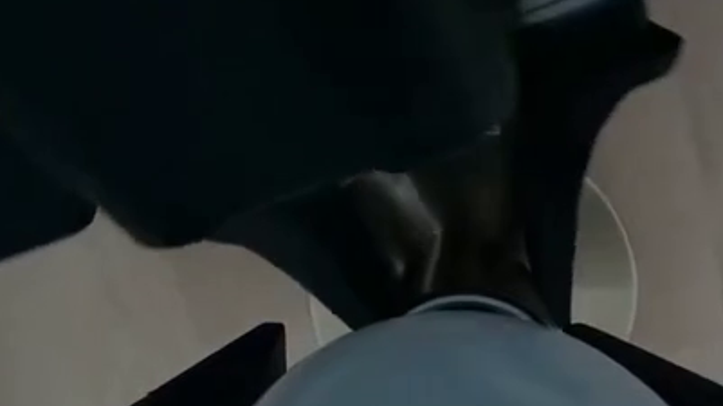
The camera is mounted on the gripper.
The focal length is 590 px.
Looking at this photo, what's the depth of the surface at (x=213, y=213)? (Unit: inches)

Somewhere near 2.5 inches.

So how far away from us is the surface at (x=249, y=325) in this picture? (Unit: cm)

About 20.6 centimeters.

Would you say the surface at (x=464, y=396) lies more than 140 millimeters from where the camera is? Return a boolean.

false

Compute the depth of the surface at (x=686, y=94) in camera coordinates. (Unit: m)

About 0.182 meters.

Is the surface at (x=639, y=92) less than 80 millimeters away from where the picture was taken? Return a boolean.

false

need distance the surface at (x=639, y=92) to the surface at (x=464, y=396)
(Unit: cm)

15.4 centimeters

